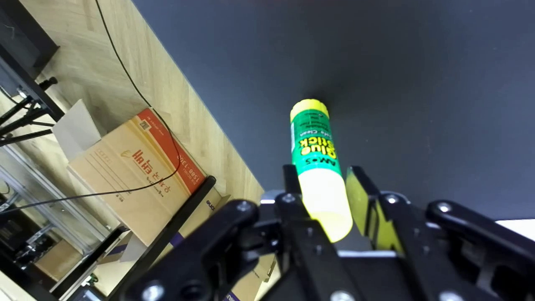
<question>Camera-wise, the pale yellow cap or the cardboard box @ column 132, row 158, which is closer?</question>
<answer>The pale yellow cap</answer>
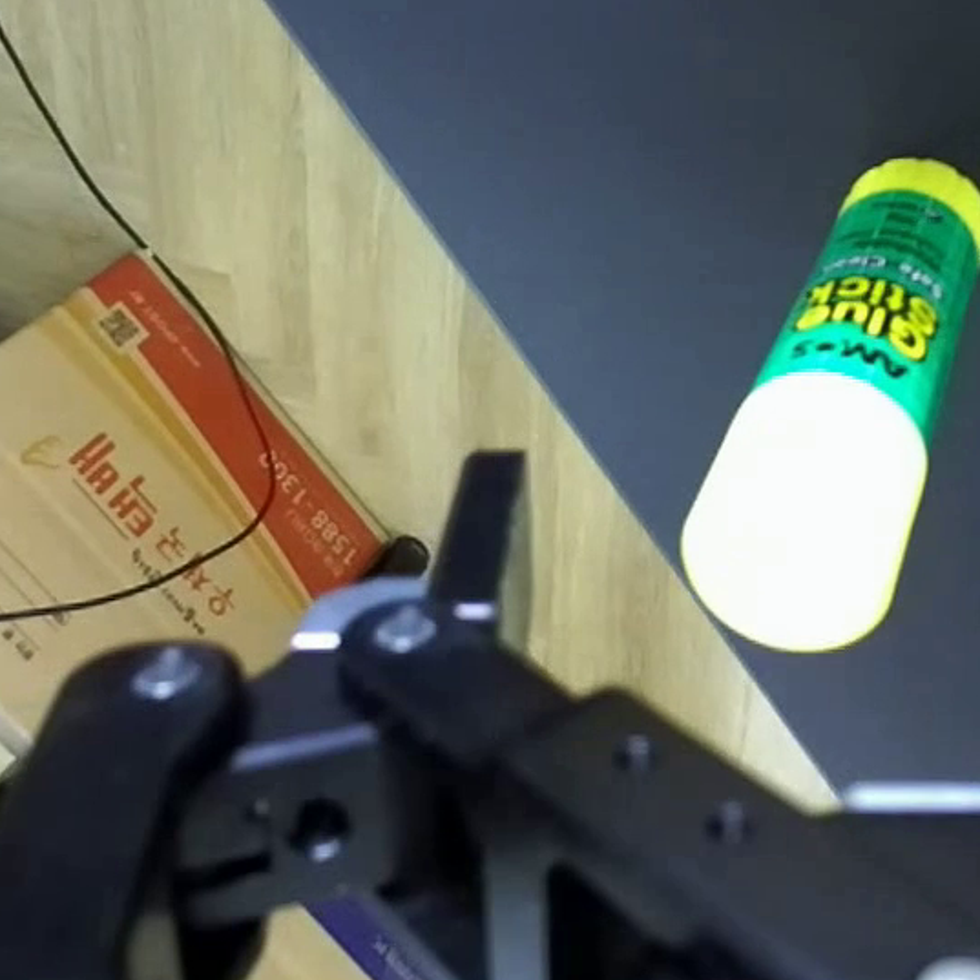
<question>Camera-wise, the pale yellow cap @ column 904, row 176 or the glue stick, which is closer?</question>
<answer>The glue stick</answer>
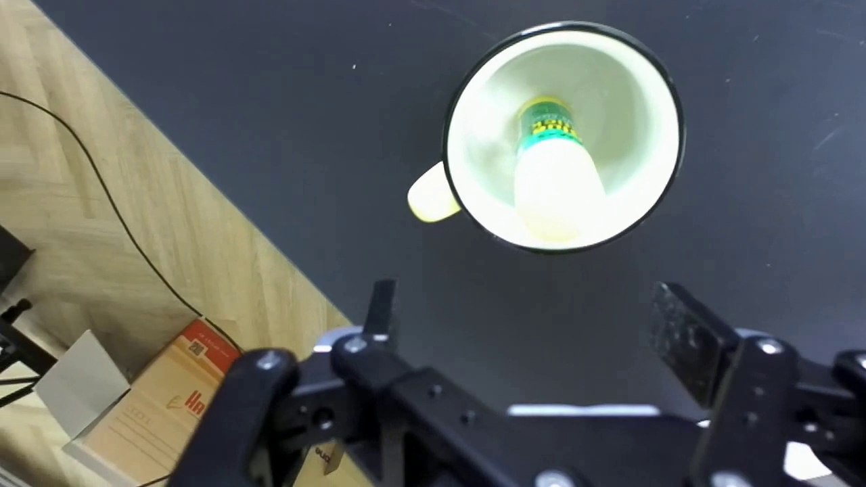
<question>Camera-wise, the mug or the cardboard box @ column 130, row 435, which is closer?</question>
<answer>The mug</answer>
